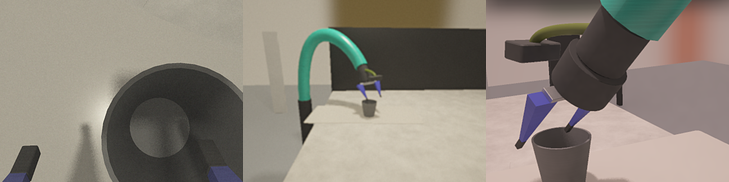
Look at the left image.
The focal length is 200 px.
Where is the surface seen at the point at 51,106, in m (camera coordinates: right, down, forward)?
(-0.069, 0.015, 0.195)

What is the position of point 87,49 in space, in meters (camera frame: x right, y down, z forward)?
(-0.034, -0.041, 0.198)

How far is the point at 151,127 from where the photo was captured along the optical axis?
185mm

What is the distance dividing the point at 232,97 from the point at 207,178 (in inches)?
2.19

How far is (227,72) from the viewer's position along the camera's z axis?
0.625ft

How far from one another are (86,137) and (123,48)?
95mm

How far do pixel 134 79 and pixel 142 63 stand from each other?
3.35 inches

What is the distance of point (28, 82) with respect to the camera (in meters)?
0.198

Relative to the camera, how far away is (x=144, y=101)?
0.185 meters

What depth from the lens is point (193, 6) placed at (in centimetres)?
19.9

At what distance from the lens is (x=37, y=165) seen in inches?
7.50

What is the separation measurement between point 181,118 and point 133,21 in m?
0.105

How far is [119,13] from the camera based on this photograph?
0.200m

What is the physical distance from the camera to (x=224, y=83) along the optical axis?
0.367 feet

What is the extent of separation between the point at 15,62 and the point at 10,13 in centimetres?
5.4

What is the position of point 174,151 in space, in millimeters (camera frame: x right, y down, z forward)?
(48, 55, 182)

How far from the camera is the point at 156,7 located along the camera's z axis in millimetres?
201

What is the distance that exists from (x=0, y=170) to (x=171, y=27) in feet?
0.717
